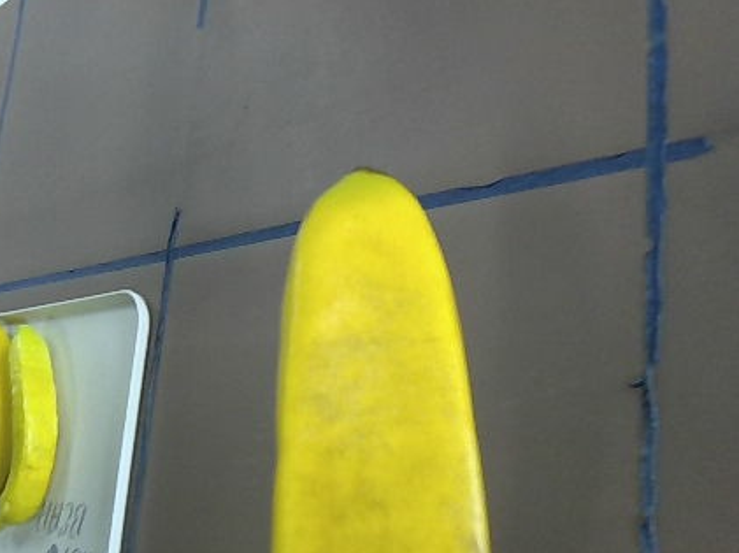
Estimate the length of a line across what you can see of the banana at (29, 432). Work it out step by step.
Actual size ≈ 17.6 cm
Edges: (19, 524), (40, 336)
Size in the image = √((40 - 19)² + (524 - 336)²) = 189 px
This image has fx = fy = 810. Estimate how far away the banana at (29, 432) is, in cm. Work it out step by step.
Distance from the camera = focal length · actual size / size in the image = 810 · 17.6 / 189 = 75.4 cm
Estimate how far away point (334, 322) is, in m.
0.14
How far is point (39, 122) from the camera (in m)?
0.92
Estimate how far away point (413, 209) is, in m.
0.15
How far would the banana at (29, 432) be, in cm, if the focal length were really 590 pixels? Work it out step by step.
Distance from the camera = focal length · actual size / size in the image = 590 · 17.6 / 189 = 54.9 cm
